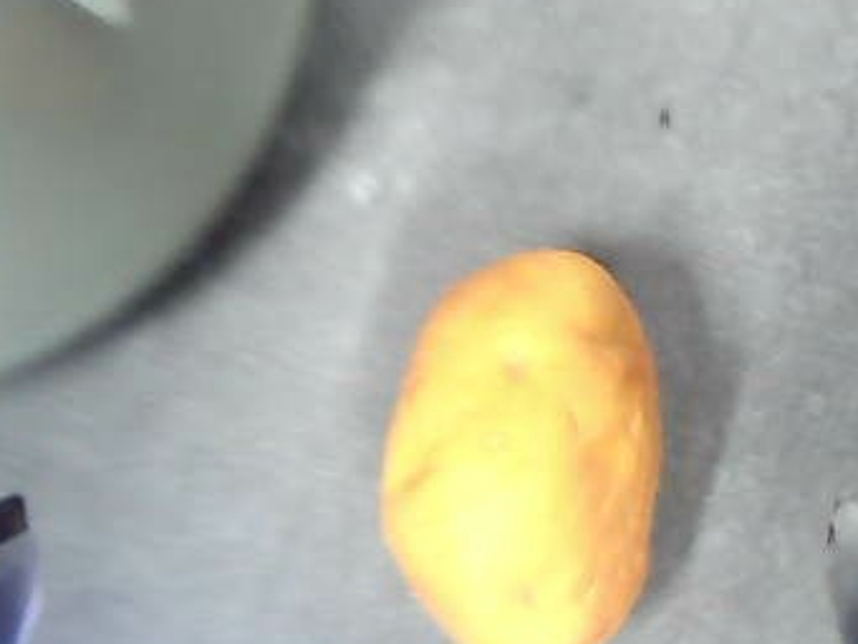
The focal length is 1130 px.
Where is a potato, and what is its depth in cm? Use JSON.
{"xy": [523, 458], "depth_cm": 23.5}
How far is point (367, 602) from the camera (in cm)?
29.9
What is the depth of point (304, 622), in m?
0.30
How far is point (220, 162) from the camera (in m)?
0.30
